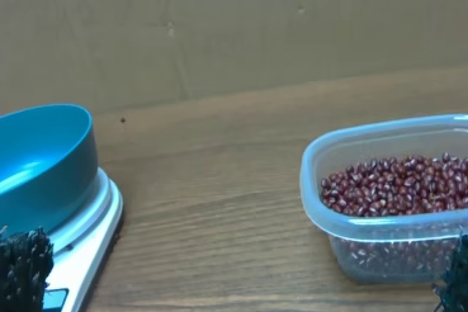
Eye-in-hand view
Operator: Ignoring left-right and up-down, how far ahead of the fingers along the gripper's axis is the bowl at [390, 247]?
Robot: 12.3 cm
Operator: Ignoring left-right and up-down, how far ahead of the fingers along the gripper's axis is the white scale at [83, 235]?
Robot: 20.3 cm
Operator: gripper has to go left to reach the bowl at [390, 247]? (yes/no)
Robot: no
